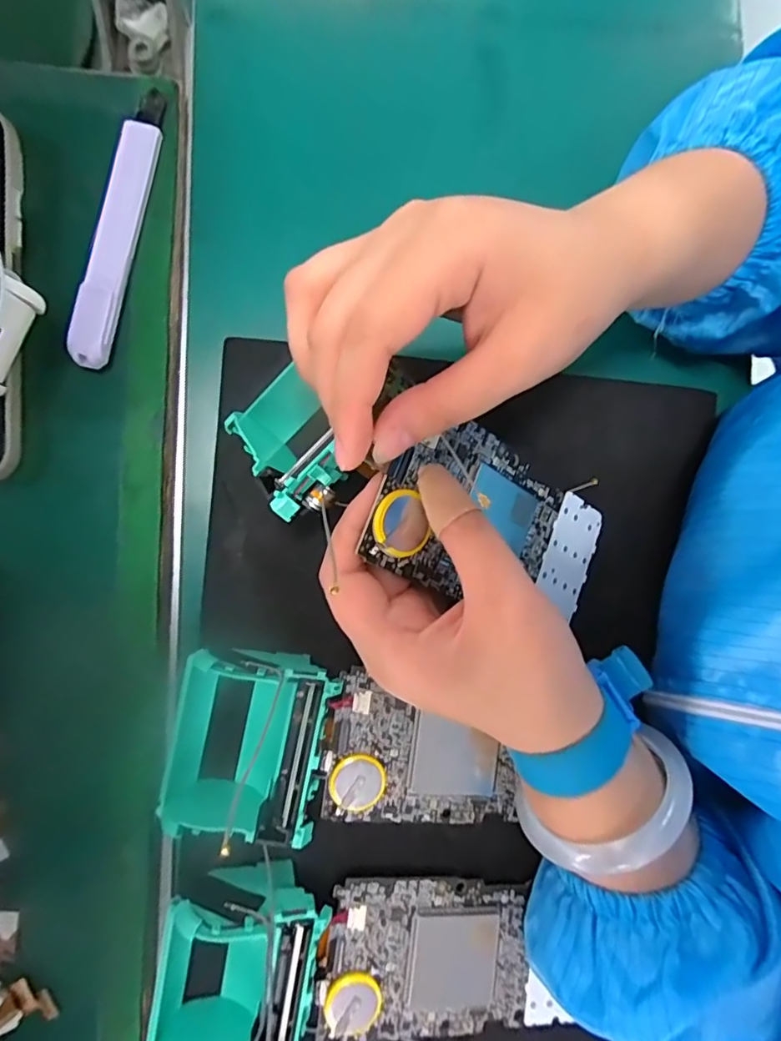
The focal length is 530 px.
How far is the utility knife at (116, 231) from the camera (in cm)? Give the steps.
Opposite edges: (148, 92), (82, 368)
Physical size across the line of sight ~ 12.6 cm
Size in pixels = sqrt((148 - 82)**2 + (368 - 92)**2) = 284 px
Distance from the camera = focal length * physical size / size in pixels = 530 * 12.6 / 284 = 23.5 cm
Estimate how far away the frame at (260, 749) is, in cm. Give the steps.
Opposite edges: (266, 651), (230, 839)
Physical size across the line of sight ~ 7.8 cm
Size in pixels = sqrt((266 - 230)**2 + (839 - 651)**2) = 191 px
Distance from the camera = focal length * physical size / size in pixels = 530 * 7.8 / 191 = 21.6 cm
